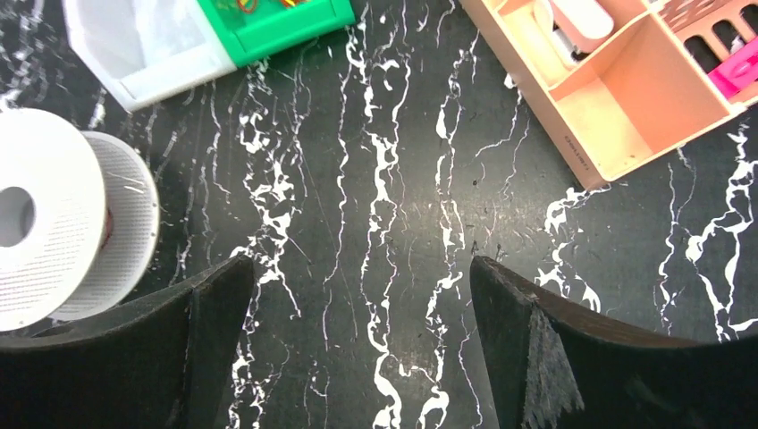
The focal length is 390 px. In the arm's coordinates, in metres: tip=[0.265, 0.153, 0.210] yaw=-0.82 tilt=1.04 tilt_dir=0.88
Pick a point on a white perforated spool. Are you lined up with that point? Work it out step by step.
White perforated spool: at (48, 161)
Spot straight below the gripper: (416, 272)
Gap right in the picture ≈ -0.317 m
Gap up in the picture ≈ 0.100 m
Picture right, in the arm's axes = (cos(yaw), sin(yaw)) = (cos(-0.82), sin(-0.82)) = (0.682, -0.731)
Picture up, in the arm's axes = (-sin(yaw), cos(yaw)) = (0.731, 0.682)
Move = gap right × picture right + gap up × picture up = -0.317 × (0.682, -0.731) + 0.100 × (0.731, 0.682) = (-0.143, 0.300) m
Goal = tip + move = (0.265, 0.153) + (-0.143, 0.300) = (0.122, 0.453) m
Length of the move = √((-0.143)² + 0.300²) = 0.332 m
Lined up (within 0.02 m)? 0.332 ≥ 0.02, so no
